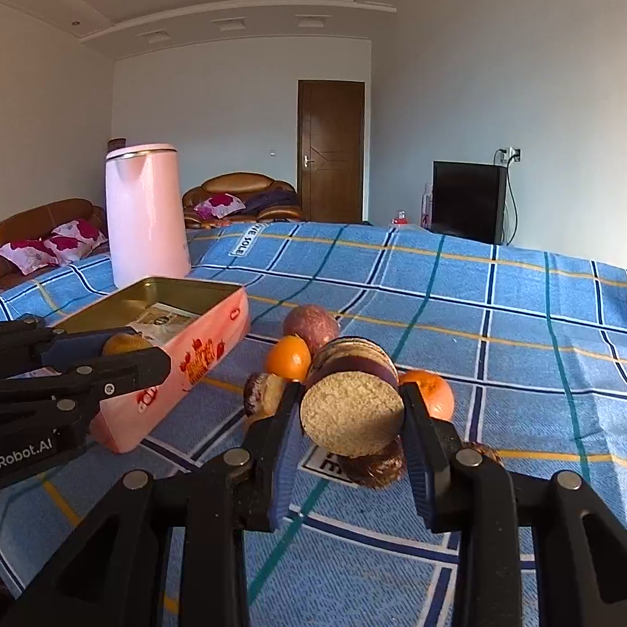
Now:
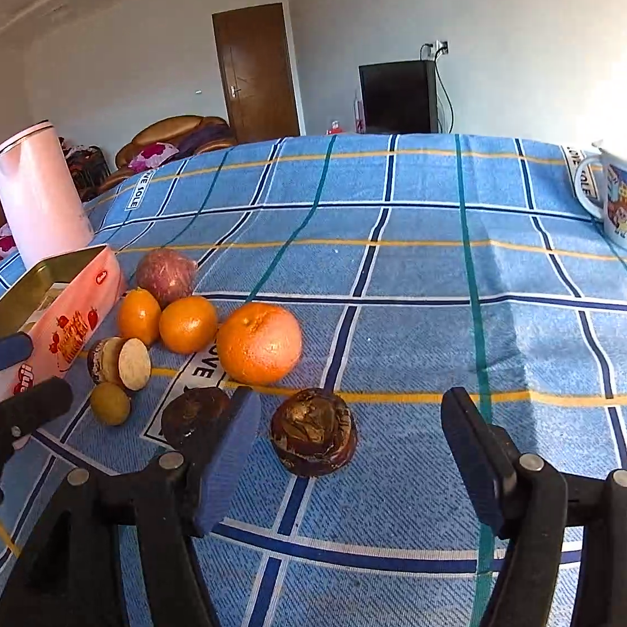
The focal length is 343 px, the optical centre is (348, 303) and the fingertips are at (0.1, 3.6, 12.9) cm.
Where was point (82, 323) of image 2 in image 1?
[211, 352]
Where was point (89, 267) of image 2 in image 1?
[226, 301]
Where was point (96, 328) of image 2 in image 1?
[221, 359]
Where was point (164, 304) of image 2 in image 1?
[312, 356]
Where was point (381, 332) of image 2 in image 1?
[505, 408]
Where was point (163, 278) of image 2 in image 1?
[319, 333]
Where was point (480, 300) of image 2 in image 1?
[572, 392]
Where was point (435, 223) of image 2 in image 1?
[529, 328]
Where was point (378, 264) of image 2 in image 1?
[491, 356]
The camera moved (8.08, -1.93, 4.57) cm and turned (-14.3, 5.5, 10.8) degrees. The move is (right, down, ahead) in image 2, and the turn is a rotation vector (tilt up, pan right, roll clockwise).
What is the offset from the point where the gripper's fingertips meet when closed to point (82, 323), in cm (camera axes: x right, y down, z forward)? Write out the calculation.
In image 1: (211, 352)
Lens distortion: too large to triangulate
Depth by eye ≈ 21.9 cm
Right of the camera ≈ -21.9 cm
Down from the camera ≈ 1.7 cm
From the fingertips = (right, down, depth) − fingertips = (-21.9, 1.7, 21.9) − (0.1, 3.6, 12.9) = (-22.0, -1.9, 9.0) cm
Would closing now pinch that exact spot? no
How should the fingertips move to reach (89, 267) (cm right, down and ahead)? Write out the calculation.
In image 1: (226, 301)
Lens distortion: too large to triangulate
Depth by eye ≈ 23.0 cm
Right of the camera ≈ -22.1 cm
Down from the camera ≈ -3.1 cm
From the fingertips = (right, down, depth) − fingertips = (-22.1, -3.1, 23.0) − (0.1, 3.6, 12.9) = (-22.2, -6.7, 10.1) cm
Would closing now pinch that exact spot? no
